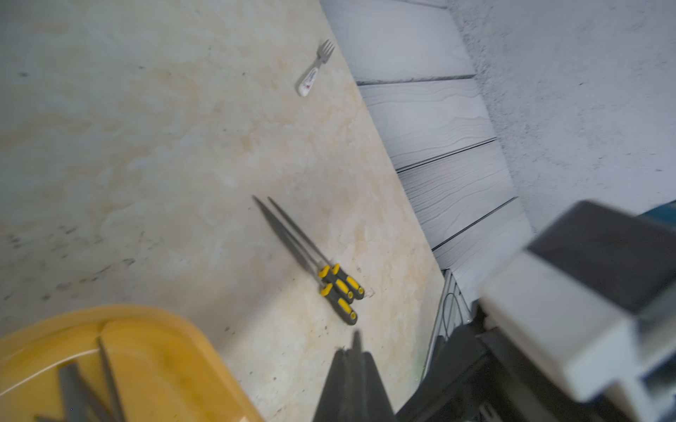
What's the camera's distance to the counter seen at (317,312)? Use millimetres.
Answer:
roughly 282 mm
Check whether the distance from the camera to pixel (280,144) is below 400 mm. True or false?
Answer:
true
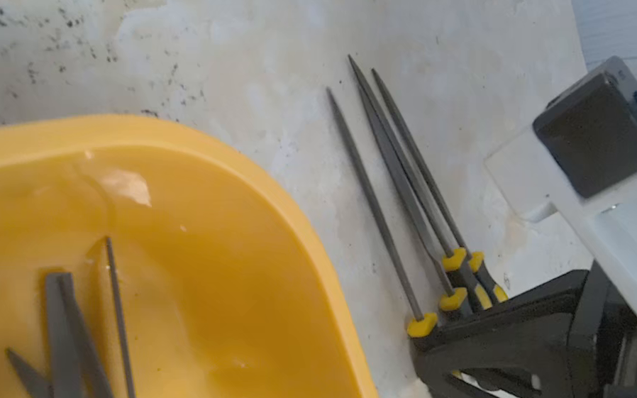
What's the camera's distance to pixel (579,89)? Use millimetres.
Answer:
roughly 147 mm
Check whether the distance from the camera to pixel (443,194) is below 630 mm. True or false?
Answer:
true
